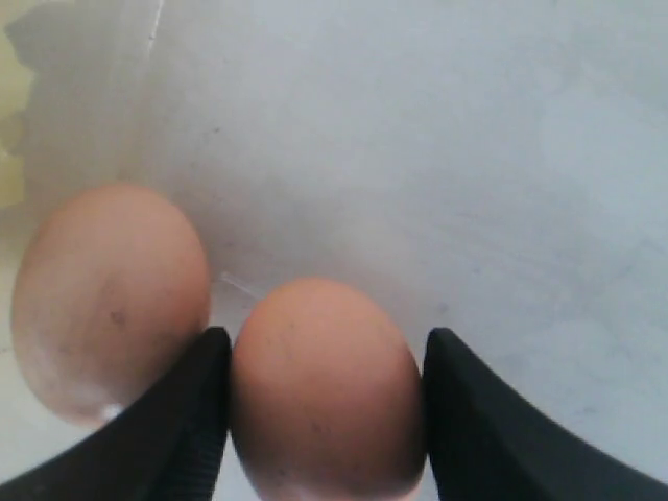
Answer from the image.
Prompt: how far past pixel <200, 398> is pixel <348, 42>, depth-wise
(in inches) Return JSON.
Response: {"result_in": 1.3}

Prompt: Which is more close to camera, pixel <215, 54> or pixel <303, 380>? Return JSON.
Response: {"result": "pixel <303, 380>"}

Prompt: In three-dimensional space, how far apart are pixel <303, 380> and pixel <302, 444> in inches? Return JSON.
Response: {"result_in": 0.4}

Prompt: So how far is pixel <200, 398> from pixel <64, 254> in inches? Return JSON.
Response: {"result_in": 1.5}

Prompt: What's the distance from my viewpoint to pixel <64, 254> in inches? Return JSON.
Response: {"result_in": 3.9}

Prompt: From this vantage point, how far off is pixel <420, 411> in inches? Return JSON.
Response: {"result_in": 4.0}

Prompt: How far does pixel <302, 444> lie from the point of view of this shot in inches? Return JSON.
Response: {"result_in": 3.5}

